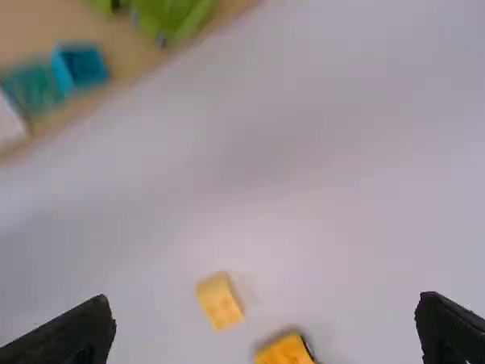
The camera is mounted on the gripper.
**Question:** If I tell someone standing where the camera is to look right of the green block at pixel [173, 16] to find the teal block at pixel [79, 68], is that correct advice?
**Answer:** No

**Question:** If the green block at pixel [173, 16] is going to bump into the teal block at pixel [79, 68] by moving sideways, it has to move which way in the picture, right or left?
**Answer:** Left

